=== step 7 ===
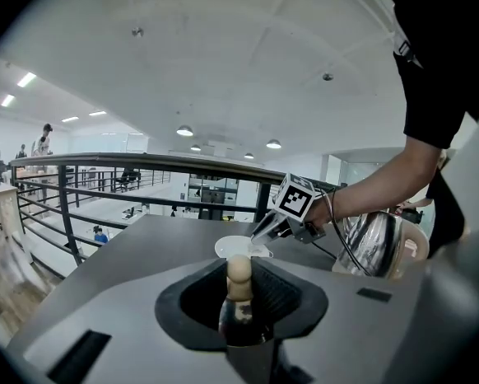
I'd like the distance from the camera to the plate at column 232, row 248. 338 mm.
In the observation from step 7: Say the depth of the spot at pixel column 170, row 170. About 564 mm from the camera.
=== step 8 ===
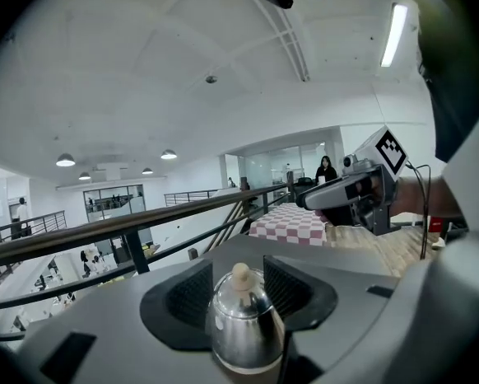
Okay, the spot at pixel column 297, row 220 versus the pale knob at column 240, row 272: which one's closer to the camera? The pale knob at column 240, row 272 is closest.
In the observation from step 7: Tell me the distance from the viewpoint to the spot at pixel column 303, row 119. About 3794 mm.
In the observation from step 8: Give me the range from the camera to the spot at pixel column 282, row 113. I'd estimate 2790 mm.
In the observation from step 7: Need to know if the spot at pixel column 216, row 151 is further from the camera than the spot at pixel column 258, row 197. Yes.
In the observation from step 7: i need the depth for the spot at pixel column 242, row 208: Approximately 702 mm.
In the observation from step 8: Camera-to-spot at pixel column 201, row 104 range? Looks like 3078 mm.
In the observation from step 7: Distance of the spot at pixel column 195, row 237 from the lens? The spot at pixel column 195, row 237 sits about 381 mm away.
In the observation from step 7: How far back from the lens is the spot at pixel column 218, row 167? 604 mm or so.
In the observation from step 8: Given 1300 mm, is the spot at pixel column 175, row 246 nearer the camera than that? Yes.
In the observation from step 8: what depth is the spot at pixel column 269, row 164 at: The camera is 5054 mm from the spot at pixel column 269, row 164.
